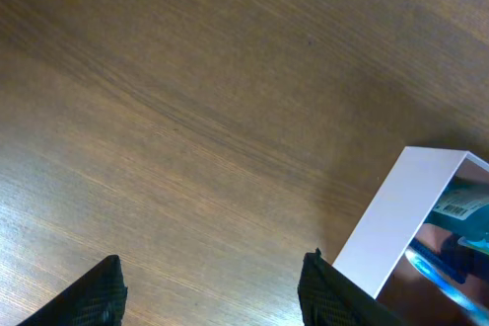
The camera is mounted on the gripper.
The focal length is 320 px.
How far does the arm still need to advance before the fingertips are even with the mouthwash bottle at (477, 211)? 7.4 inches
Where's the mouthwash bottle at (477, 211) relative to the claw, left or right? right
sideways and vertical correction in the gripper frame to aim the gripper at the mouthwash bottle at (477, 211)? right 10.2 inches and down 4.5 inches
